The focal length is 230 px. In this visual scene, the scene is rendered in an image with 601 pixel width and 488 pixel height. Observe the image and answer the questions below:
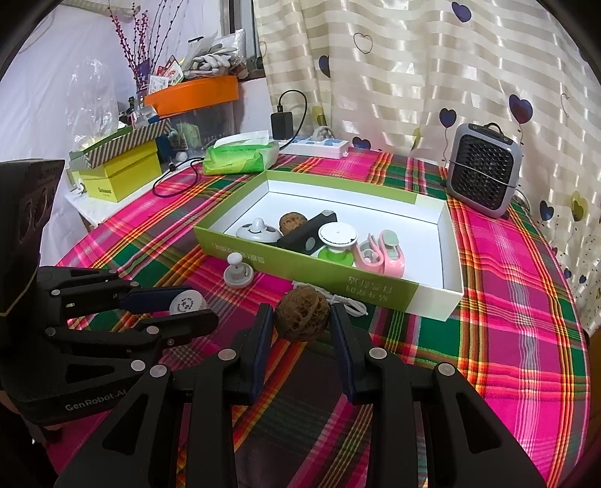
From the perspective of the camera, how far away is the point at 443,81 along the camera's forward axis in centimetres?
29.4

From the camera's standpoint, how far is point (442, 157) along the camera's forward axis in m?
0.425

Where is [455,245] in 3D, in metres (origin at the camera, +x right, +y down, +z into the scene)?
(0.140, -0.006, 0.174)

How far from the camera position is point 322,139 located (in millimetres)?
476

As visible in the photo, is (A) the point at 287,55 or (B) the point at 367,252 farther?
(A) the point at 287,55

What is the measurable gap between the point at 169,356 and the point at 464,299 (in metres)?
0.252

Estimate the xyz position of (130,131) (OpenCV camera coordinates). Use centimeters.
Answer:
(-39.1, -27.9, 37.5)

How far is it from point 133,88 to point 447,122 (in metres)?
1.185

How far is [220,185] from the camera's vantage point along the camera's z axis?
14.46 inches

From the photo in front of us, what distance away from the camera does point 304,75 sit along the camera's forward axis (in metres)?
0.428

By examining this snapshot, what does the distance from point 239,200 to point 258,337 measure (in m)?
0.211

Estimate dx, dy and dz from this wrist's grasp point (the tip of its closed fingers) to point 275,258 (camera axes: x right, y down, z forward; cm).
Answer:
(-2.0, -3.1, 5.5)

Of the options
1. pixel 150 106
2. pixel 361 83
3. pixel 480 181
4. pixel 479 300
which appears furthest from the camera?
pixel 150 106

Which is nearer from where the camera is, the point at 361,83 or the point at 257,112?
the point at 361,83

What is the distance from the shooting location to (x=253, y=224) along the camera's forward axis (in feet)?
0.722

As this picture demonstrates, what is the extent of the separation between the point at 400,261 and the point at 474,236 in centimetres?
15.5

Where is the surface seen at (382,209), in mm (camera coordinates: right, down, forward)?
(104, -53, 272)

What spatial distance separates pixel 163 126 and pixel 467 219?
629 mm

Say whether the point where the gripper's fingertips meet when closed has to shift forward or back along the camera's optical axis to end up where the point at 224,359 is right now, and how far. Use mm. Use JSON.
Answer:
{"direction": "back", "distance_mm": 54}

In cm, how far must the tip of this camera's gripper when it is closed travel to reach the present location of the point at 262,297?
6.5

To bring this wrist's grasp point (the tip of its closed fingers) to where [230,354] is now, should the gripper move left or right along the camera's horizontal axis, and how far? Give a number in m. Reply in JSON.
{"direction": "left", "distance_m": 0.027}

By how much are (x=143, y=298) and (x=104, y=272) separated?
0.043 metres

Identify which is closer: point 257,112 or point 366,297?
point 366,297

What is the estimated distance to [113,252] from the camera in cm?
24.7

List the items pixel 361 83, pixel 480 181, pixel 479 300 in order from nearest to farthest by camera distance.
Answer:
1. pixel 479 300
2. pixel 480 181
3. pixel 361 83

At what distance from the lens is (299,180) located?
0.973 ft

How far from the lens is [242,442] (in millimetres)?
99
